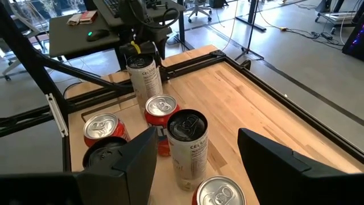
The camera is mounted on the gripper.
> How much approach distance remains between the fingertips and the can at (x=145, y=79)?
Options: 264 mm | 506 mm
264 mm
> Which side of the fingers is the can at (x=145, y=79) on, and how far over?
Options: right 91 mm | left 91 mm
left 91 mm
